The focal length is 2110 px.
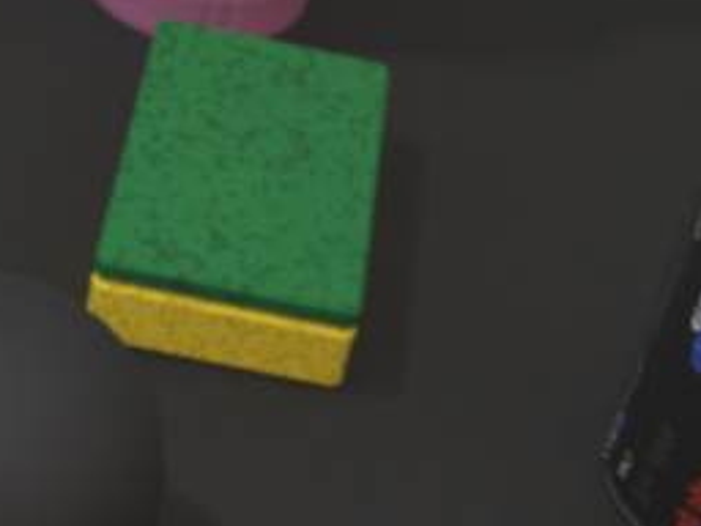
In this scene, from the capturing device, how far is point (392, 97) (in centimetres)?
52.6

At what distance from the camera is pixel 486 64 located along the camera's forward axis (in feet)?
1.783

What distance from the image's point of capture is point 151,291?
435 mm

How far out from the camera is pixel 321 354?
0.441 meters

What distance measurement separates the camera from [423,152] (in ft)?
1.681

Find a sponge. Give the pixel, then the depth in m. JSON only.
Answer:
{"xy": [245, 204], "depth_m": 0.449}

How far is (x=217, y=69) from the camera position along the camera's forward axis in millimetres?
480
